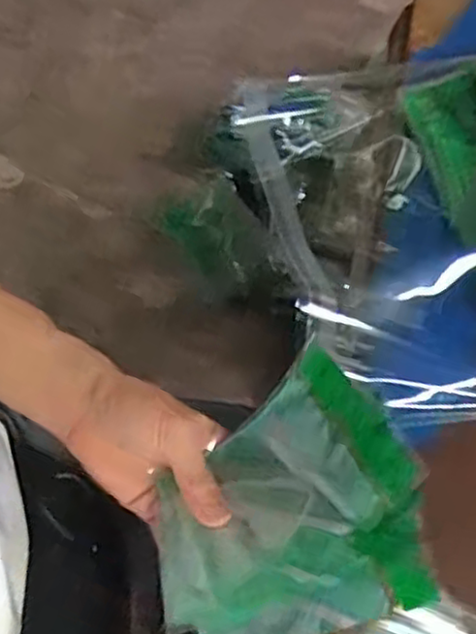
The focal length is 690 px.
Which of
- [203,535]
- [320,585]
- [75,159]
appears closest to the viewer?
[320,585]

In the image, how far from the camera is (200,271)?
1.32m

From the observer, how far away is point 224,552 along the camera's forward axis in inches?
14.92

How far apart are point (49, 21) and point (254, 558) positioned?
169.2 centimetres

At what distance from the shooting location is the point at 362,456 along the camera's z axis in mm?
369

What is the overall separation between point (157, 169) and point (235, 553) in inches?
46.30

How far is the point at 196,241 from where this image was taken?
133.4 centimetres

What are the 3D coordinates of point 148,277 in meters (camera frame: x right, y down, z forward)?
(-0.173, -0.073, 1.355)

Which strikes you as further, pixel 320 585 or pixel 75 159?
pixel 75 159

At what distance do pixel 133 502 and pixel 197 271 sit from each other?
0.92 m

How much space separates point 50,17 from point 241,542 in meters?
1.69

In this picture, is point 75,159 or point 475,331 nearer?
point 475,331

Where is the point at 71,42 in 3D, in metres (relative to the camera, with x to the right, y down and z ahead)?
(-0.399, -0.645, 1.723)

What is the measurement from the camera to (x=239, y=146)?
1.40 meters

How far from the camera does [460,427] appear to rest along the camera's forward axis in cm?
43.6

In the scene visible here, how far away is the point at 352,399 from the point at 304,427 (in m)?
0.04

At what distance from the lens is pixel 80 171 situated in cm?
149.5

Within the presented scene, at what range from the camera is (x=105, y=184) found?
1.47 metres

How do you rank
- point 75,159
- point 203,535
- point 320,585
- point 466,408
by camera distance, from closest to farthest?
point 320,585, point 203,535, point 466,408, point 75,159

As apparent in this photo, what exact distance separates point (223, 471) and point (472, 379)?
0.17 meters

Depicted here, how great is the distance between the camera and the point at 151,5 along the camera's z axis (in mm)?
1712

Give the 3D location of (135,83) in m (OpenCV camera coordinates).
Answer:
(-0.236, -0.522, 1.645)

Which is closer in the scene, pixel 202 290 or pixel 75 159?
pixel 202 290
